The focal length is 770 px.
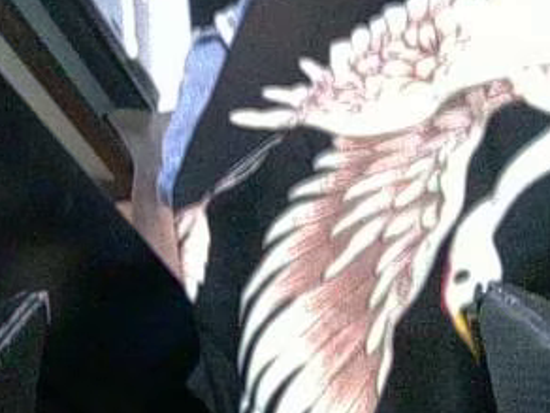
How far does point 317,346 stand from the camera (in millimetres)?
186

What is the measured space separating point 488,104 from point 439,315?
5.5 centimetres

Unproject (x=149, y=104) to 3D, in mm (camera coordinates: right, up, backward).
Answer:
(-174, 140, -1047)

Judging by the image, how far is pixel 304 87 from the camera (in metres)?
0.27

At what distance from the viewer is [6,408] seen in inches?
3.55

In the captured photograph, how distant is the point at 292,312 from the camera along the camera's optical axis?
19.9 cm

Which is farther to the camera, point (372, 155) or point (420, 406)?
point (372, 155)

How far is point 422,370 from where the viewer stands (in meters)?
0.15

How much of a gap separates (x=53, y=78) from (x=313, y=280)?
0.72m

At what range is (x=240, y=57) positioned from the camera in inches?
12.47

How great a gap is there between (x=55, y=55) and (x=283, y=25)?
0.69 meters

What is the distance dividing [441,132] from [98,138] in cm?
77.7

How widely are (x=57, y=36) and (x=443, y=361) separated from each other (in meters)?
0.86

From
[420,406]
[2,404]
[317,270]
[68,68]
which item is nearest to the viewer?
[2,404]

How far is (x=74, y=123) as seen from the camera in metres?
0.90

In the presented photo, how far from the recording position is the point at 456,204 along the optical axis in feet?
0.56

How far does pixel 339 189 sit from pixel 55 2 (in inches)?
31.24

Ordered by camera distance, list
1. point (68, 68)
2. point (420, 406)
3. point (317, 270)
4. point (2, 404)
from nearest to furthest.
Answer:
point (2, 404) → point (420, 406) → point (317, 270) → point (68, 68)

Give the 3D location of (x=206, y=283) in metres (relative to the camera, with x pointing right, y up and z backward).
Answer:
(-0.022, -0.024, -0.238)

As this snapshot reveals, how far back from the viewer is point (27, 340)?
0.331 ft

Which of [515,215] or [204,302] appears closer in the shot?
[515,215]

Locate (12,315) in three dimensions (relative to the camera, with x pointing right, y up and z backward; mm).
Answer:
(-36, -15, -101)
